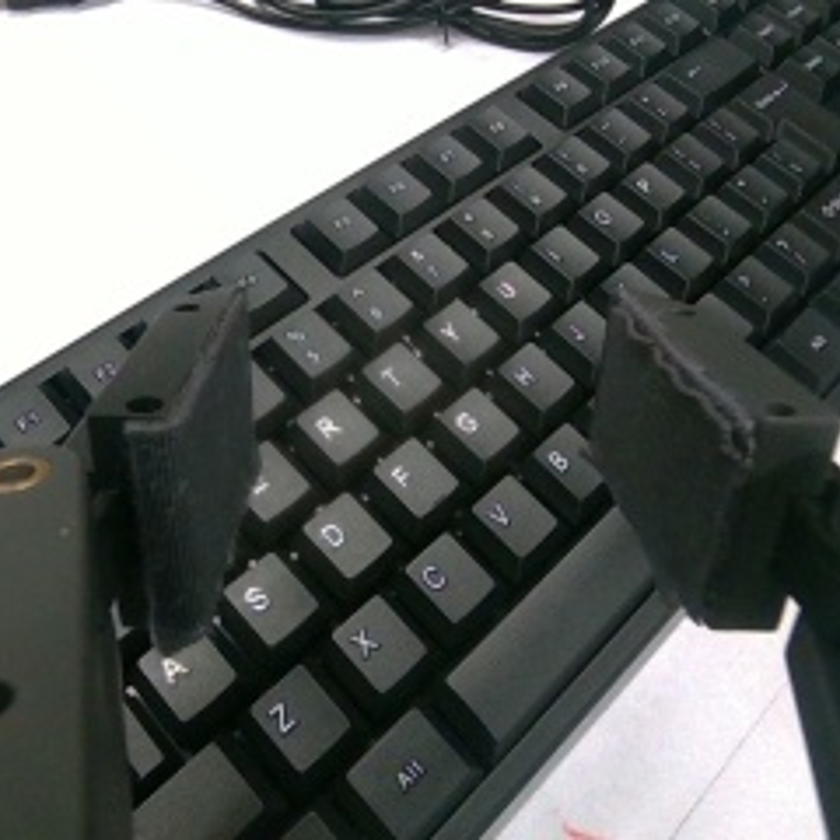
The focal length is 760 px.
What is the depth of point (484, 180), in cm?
20.1
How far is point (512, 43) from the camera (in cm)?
26.3
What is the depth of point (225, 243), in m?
0.21
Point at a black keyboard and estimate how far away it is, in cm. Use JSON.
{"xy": [768, 159], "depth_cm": 21.3}
